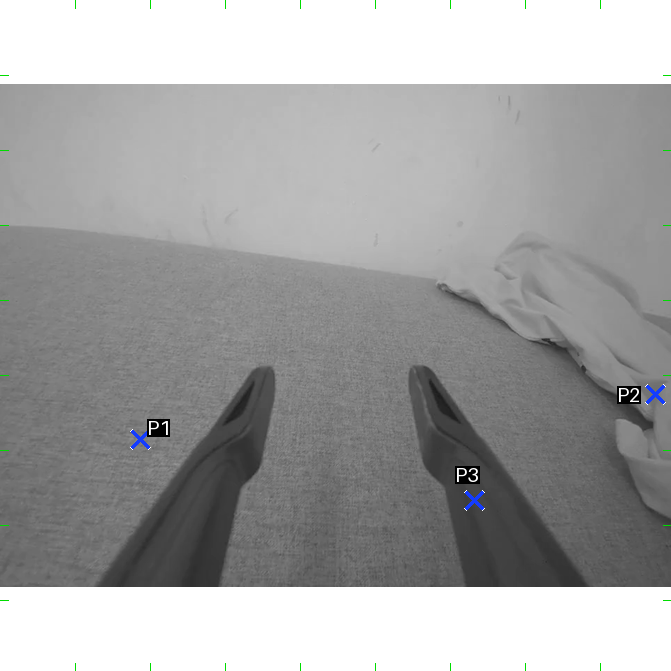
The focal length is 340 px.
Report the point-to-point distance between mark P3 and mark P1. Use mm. 177
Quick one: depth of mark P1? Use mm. 185
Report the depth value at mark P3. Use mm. 64
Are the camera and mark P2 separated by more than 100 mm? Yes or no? yes
